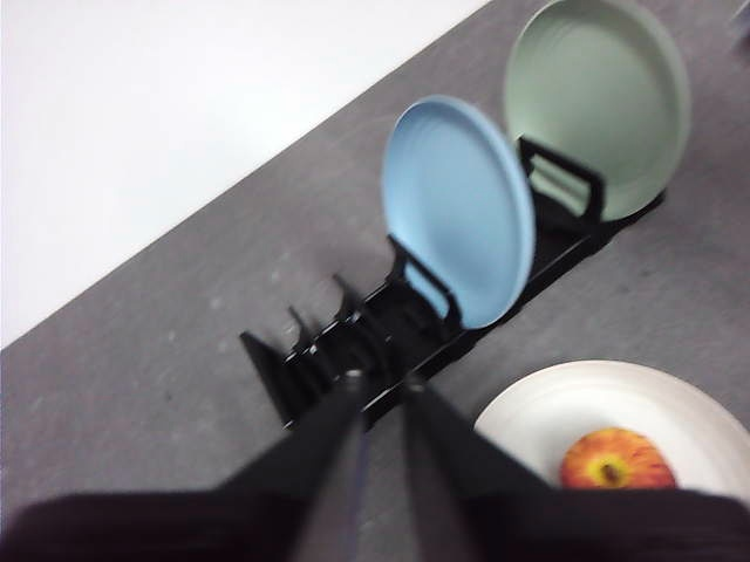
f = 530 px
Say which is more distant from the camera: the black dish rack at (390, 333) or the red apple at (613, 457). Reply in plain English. Looks like the black dish rack.
